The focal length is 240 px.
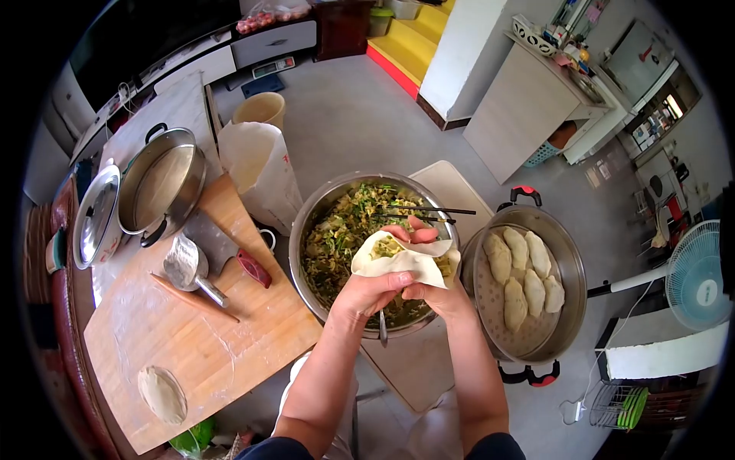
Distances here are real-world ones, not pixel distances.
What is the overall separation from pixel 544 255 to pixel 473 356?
323 millimetres

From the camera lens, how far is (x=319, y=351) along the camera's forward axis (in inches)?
12.06

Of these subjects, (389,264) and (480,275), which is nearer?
(389,264)

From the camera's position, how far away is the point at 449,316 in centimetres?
33.1

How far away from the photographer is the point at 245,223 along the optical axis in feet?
1.586

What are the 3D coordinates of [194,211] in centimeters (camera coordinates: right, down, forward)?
(-48.5, -7.6, 46.9)

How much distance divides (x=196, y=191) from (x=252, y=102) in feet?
2.338

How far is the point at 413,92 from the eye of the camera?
4.317 feet

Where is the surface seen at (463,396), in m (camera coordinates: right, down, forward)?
(0.137, 0.257, 0.308)

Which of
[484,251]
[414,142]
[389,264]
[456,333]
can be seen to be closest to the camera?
[389,264]

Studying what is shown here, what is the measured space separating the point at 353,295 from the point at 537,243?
45.6 centimetres

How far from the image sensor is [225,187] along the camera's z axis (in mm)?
504

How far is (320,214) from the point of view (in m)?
0.509

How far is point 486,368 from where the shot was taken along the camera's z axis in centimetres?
29.8

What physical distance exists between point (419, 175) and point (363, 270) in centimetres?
43.4

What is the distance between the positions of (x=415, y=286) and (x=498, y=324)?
28.9 cm

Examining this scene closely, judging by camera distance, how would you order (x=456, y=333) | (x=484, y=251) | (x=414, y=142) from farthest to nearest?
(x=414, y=142)
(x=484, y=251)
(x=456, y=333)

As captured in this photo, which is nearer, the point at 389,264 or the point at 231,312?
the point at 389,264

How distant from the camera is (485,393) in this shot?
0.938 feet

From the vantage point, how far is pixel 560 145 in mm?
1046

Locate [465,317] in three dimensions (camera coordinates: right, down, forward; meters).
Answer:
(0.124, 0.113, 0.317)

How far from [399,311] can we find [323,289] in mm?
166
